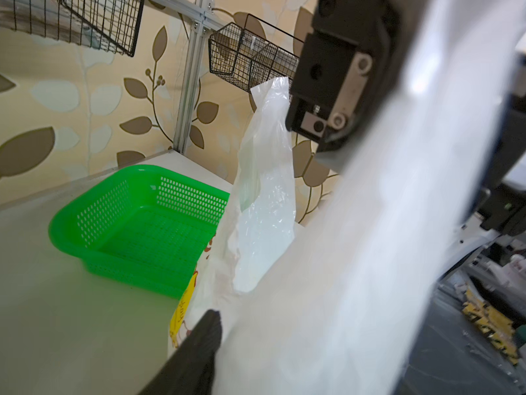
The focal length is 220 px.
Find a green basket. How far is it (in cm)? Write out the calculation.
Pixel: (102, 211)
Opposite edges: (110, 278), (158, 166)
Size in pixels = sqrt((158 - 110)**2 + (278 - 166)**2) = 122 px
Real size ~ 24.5 cm
Distance from the camera = focal length * real size / size in pixels = 220 * 24.5 / 122 = 44.2 cm
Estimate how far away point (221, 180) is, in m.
0.777
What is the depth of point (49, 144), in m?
0.456
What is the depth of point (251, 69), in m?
0.636
